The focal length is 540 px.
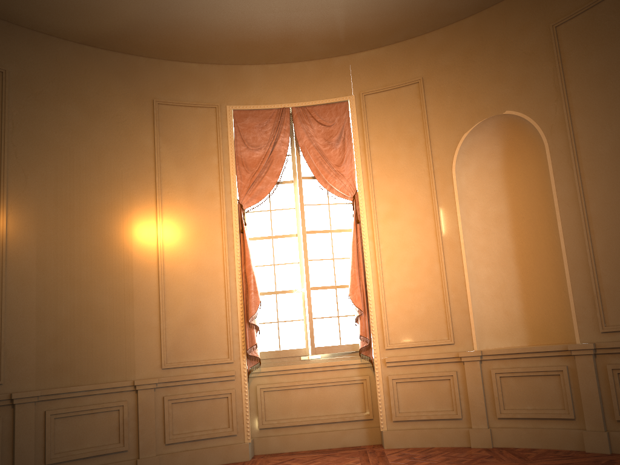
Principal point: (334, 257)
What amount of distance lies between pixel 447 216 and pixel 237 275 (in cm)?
225

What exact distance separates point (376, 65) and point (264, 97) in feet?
4.26

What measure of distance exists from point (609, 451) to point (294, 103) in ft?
15.0

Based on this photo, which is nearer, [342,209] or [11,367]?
[11,367]

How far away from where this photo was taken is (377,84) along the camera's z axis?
19.4 feet

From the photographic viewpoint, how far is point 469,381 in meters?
5.12

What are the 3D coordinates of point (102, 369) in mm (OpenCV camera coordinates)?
(-2156, 1043, 4986)

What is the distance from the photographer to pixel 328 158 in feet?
19.4

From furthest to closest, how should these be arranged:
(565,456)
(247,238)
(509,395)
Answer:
1. (247,238)
2. (509,395)
3. (565,456)

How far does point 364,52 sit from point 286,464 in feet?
14.5

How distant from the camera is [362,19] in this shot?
17.8 ft

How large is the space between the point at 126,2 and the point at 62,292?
270 centimetres

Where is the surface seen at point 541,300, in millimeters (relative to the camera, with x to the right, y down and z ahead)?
(2040, 421, 5296)

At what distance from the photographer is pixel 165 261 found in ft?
17.9

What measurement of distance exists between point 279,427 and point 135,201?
2771 mm

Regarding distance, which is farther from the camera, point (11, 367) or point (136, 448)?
point (136, 448)

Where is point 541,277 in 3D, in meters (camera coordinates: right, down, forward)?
(2.04, 0.19, 5.31)

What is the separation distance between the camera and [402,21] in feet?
18.1

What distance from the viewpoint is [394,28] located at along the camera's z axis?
563 centimetres

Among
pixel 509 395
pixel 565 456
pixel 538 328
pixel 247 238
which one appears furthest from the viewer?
pixel 247 238

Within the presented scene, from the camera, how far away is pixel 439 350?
17.5 ft

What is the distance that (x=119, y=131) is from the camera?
5477mm

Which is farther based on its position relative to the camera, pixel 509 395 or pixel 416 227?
pixel 416 227
